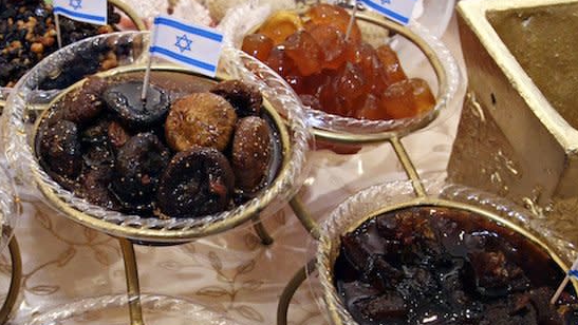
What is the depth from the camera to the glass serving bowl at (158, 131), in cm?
55.6
